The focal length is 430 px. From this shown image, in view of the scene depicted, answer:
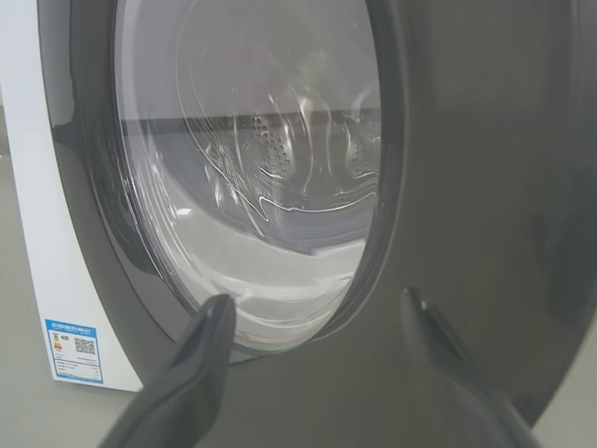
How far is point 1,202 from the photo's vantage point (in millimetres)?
1105

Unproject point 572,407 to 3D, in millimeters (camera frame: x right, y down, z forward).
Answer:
(527, 353, 753)

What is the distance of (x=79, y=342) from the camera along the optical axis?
587mm

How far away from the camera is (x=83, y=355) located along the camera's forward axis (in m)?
0.597

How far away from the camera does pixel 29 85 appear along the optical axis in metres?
0.443

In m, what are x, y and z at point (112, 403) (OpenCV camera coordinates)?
(-0.273, 0.266, 0.624)

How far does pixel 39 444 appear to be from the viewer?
1.829 feet

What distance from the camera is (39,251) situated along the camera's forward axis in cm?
52.7

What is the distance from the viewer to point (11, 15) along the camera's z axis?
0.419 meters

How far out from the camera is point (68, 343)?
59.0 cm

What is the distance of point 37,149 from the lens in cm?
47.1
